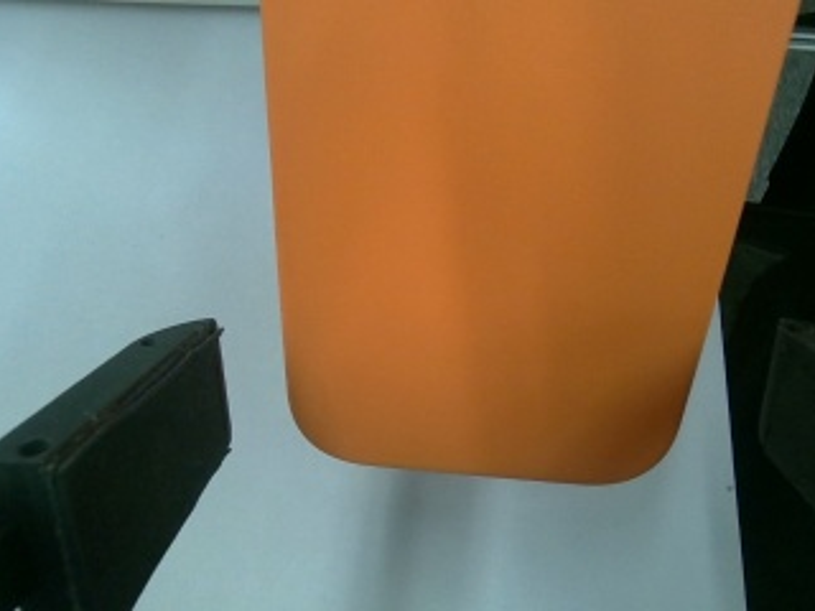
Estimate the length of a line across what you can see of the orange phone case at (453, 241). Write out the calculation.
Real span ≈ 6.8 cm
Opposite edges: (278, 241), (729, 241)
Span in the image = 729 − 278 = 451 px
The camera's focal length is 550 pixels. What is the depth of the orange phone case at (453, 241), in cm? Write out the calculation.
Depth = focal length × real span ÷ span in the image = 550 × 6.8 ÷ 451 = 8.3 cm
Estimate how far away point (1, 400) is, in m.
0.18
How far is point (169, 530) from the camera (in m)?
0.07
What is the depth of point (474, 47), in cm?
7.2
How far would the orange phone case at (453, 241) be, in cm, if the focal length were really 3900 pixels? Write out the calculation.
Depth = focal length × real span ÷ span in the image = 3900 × 6.8 ÷ 451 = 58.8 cm
